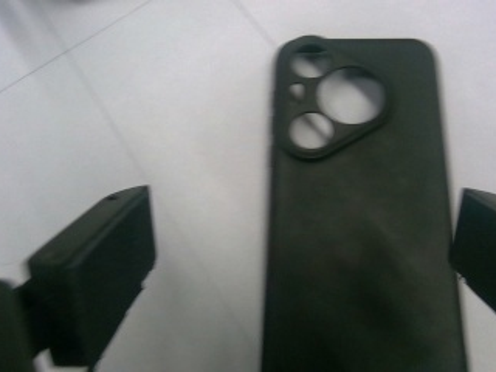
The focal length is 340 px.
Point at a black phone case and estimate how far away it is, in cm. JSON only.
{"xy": [363, 312], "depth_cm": 13.1}
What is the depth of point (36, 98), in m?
0.177
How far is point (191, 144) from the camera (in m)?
0.165
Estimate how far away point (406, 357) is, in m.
0.125
